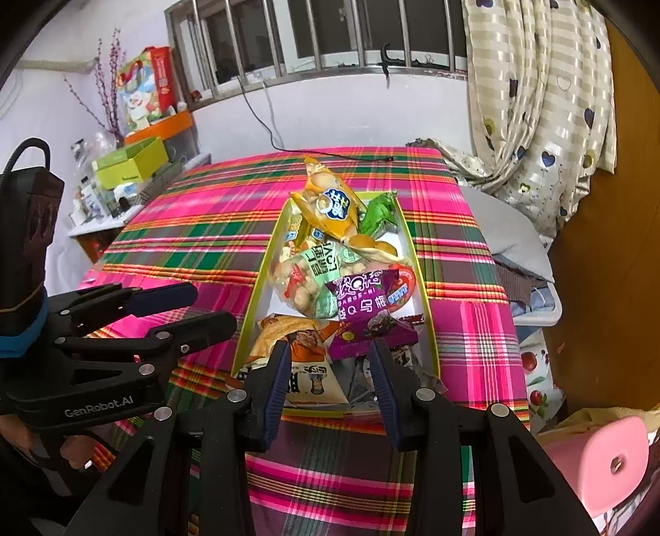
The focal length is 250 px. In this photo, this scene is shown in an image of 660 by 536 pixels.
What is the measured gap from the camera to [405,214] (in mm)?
348

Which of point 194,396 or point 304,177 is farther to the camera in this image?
point 304,177

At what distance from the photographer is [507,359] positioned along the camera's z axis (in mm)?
180

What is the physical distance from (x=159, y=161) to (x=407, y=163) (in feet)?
2.503

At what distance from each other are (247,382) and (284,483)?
0.407 ft

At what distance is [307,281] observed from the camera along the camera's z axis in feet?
0.676

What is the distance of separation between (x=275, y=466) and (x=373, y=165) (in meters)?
0.527

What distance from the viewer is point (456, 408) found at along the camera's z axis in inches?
2.64

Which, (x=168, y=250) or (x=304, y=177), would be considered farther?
(x=304, y=177)

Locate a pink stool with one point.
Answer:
(598, 461)

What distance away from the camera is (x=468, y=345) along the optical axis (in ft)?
0.651

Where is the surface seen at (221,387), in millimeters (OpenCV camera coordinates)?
(-98, 98, 202)

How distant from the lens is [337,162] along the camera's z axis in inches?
20.59

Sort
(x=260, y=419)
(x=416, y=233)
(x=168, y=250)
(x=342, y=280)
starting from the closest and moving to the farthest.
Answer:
(x=260, y=419)
(x=342, y=280)
(x=416, y=233)
(x=168, y=250)

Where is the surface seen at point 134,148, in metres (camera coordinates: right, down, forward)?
(-0.600, -0.408, 0.528)

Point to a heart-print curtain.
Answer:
[536, 123]

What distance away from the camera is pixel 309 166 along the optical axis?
0.967ft

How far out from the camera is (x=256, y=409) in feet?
0.240

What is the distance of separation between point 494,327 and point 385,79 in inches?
29.97
